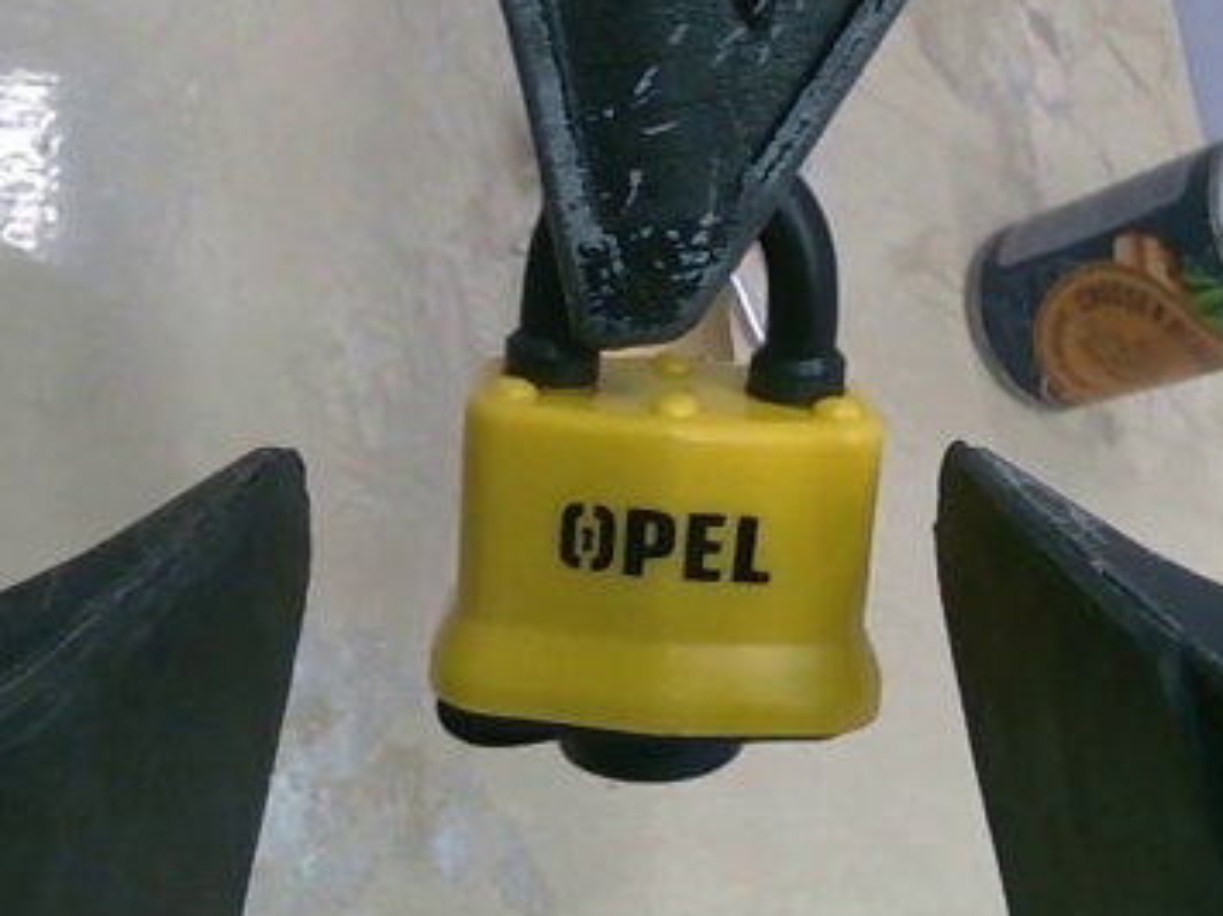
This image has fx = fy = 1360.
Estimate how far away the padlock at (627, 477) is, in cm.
14.3
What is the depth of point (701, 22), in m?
0.13
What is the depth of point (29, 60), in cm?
34.5
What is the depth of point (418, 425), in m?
0.38
